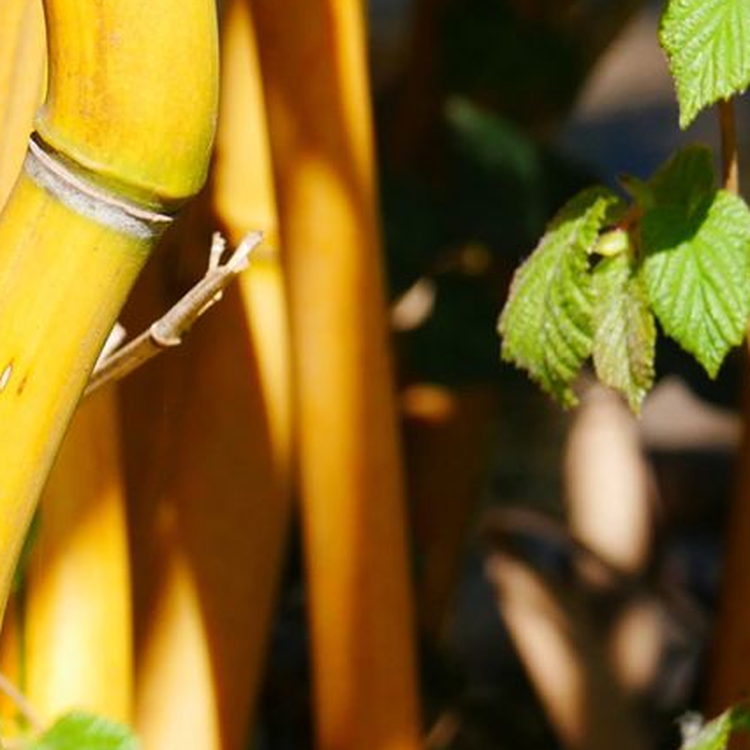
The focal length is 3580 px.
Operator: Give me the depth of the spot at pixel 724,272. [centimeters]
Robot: It's roughly 92.0 centimeters from the lens.
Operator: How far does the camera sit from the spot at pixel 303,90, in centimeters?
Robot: The depth is 103.7 centimeters.
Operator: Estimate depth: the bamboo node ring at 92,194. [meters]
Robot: 0.825 meters.
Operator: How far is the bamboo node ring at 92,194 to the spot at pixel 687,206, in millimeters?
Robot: Close to 194 millimeters.
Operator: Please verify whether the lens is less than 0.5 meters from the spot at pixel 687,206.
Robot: no
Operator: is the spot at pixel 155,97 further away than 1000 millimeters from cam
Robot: no
